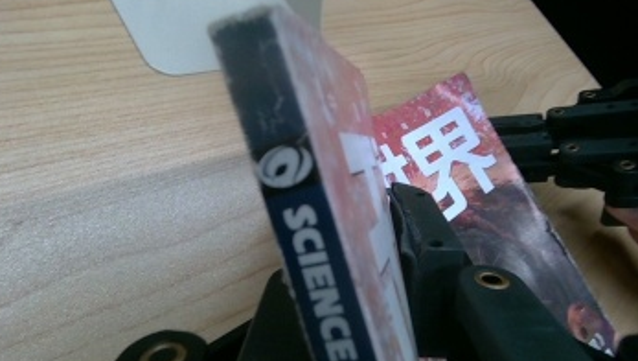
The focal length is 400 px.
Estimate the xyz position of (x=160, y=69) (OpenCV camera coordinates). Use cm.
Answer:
(-6.1, -4.3, 15.7)

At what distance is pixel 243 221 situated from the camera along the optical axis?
142mm

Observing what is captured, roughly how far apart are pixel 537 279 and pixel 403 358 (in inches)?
4.76

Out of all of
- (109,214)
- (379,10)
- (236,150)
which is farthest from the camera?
(379,10)

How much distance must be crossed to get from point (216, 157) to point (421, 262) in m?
0.097

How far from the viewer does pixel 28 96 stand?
0.129m

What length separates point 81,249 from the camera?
115 mm

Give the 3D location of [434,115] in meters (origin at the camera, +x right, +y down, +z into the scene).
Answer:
(0.052, -0.029, 0.177)

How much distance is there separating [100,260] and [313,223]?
9.6cm

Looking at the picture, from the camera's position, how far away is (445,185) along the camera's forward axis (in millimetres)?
167

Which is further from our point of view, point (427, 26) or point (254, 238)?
point (427, 26)

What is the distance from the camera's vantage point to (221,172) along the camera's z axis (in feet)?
0.484

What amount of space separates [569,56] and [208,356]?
17.48 inches

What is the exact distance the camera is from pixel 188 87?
159 millimetres

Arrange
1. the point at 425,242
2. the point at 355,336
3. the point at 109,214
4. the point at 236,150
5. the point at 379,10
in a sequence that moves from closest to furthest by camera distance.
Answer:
1. the point at 355,336
2. the point at 425,242
3. the point at 109,214
4. the point at 236,150
5. the point at 379,10

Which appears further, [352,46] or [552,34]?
[552,34]

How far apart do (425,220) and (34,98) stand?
12.6cm

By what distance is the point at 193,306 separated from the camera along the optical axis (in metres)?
0.121

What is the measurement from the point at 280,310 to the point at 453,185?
121 millimetres

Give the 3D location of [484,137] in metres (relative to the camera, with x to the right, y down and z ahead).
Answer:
(0.075, -0.019, 0.178)

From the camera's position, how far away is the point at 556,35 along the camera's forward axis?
39.6 cm

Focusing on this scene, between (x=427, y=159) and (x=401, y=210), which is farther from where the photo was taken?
(x=427, y=159)

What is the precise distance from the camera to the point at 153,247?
0.124m
